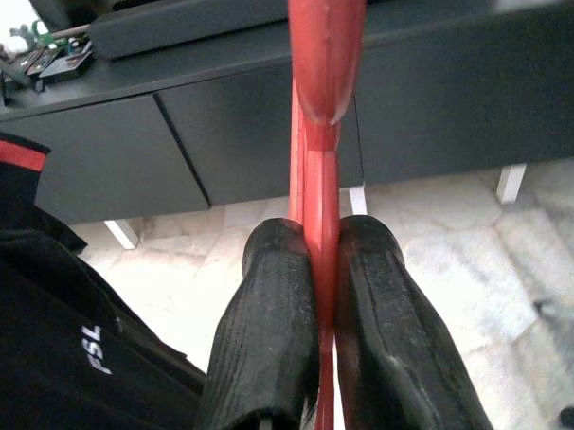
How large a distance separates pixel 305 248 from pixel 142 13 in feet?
2.894

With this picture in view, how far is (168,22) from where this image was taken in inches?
31.43

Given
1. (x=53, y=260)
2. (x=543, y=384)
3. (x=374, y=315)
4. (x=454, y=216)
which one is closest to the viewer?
(x=374, y=315)

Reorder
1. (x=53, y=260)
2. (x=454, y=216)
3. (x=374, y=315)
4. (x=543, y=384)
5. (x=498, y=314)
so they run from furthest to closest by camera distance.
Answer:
(x=454, y=216) → (x=498, y=314) → (x=543, y=384) → (x=53, y=260) → (x=374, y=315)

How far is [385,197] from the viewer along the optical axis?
1.146 m

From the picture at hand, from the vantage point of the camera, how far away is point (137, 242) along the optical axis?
49.14 inches

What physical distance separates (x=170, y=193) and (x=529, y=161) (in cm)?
80.7

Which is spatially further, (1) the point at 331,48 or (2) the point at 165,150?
(2) the point at 165,150

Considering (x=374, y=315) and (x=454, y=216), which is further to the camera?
(x=454, y=216)

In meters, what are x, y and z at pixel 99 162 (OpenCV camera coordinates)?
(-0.423, -0.119, 0.870)

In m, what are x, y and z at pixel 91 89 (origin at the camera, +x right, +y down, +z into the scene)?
(-0.409, -0.262, 0.801)

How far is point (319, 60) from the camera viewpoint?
0.065m

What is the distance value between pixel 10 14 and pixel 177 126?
2.162 feet

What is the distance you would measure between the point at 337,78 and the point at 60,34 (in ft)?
3.666

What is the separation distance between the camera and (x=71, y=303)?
317 mm

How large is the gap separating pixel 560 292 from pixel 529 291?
6.0cm

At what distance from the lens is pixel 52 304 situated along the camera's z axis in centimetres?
29.0

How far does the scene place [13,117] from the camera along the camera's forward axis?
0.810 meters

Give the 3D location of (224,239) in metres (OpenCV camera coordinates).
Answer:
(-0.193, 0.074, 1.176)

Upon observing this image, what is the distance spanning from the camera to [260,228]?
9.0 centimetres

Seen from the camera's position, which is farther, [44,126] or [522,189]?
[522,189]

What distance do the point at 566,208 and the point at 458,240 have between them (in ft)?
0.947

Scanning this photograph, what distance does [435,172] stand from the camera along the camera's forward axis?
0.842m
